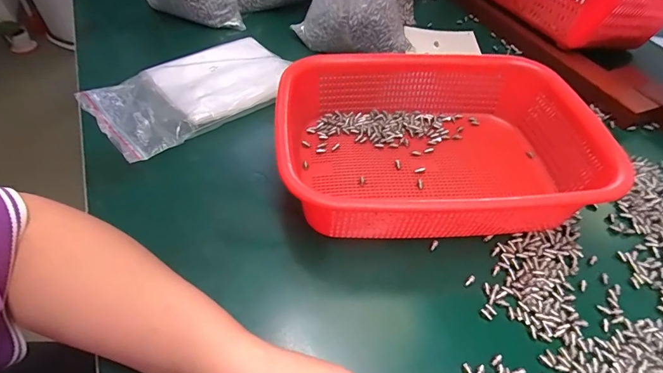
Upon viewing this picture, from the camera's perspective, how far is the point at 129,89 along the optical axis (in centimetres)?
45.0

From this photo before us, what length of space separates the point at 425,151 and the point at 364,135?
2.64 inches

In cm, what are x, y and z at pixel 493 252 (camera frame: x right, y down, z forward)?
(14.1, 5.8, 32.5)

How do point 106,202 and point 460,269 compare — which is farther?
point 106,202

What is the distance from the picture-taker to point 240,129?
0.428 m

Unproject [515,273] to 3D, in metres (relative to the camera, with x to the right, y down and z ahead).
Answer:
(0.153, 0.072, 0.311)

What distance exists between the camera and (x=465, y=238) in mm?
333

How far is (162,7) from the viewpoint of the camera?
1.988ft

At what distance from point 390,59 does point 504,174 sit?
17.0 cm

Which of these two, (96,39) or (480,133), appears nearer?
(480,133)

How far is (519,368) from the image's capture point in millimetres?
262

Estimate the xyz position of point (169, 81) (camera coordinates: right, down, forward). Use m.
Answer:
(-0.197, -0.128, 0.456)

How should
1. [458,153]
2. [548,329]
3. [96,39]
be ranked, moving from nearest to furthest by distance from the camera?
[548,329], [458,153], [96,39]

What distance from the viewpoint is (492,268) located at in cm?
31.4

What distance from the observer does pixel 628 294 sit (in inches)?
11.94

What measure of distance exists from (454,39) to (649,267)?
1.296ft

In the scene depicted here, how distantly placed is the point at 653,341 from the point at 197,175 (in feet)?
1.332

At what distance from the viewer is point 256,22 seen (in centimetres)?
61.8

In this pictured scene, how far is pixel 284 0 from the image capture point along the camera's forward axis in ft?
1.951

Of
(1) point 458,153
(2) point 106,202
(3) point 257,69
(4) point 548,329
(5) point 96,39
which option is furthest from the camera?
(5) point 96,39

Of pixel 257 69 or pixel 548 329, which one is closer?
pixel 548 329

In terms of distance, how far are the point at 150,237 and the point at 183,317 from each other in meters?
0.126

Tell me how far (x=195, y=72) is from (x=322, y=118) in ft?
0.589
